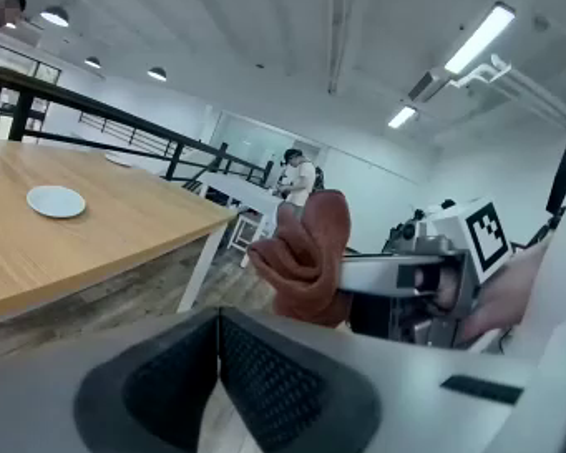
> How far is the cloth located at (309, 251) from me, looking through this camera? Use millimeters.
197
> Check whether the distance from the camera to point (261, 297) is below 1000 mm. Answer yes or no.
no
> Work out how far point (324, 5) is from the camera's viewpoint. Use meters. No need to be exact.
2.89
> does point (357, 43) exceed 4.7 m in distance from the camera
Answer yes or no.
no
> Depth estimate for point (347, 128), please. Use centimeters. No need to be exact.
565
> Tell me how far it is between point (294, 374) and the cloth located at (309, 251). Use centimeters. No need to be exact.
13
